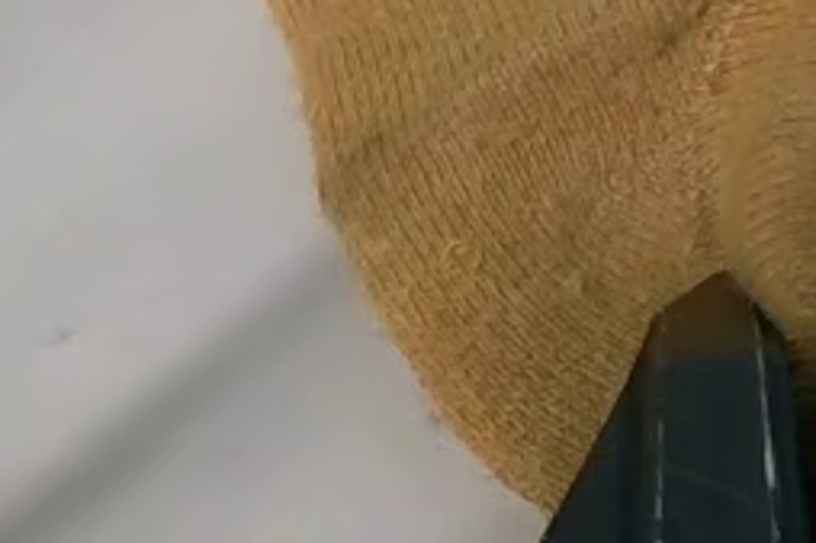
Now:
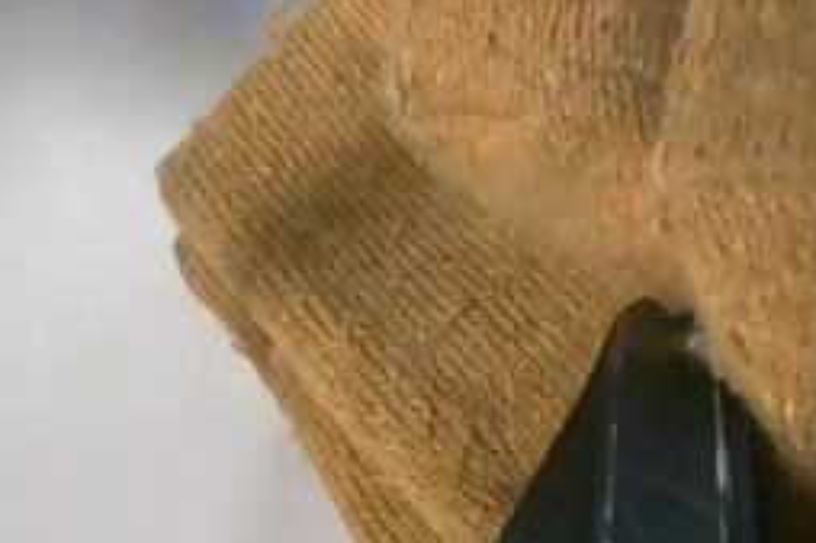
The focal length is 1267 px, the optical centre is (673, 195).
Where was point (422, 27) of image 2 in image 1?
moved
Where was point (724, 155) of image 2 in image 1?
moved
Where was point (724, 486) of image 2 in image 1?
on the gripper
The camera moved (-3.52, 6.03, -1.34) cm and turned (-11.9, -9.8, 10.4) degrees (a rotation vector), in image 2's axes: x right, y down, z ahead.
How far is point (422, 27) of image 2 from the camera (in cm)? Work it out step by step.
In image 1: it moved, so can't triangulate
Depth ≈ 8.9 cm
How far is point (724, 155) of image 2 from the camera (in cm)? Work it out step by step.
In image 1: it moved, so can't triangulate
Depth ≈ 7.7 cm
